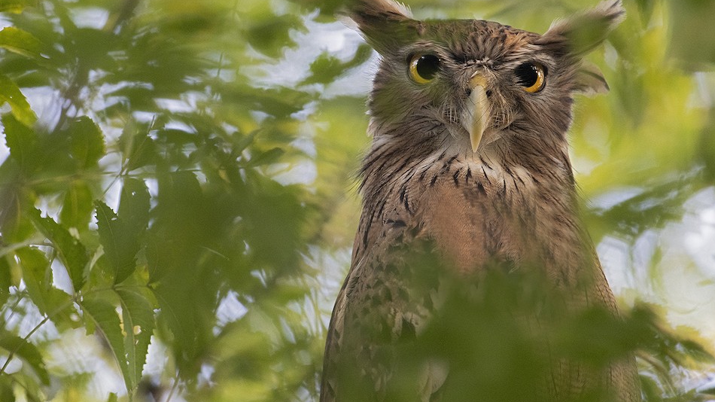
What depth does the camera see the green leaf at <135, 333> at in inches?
34 inches
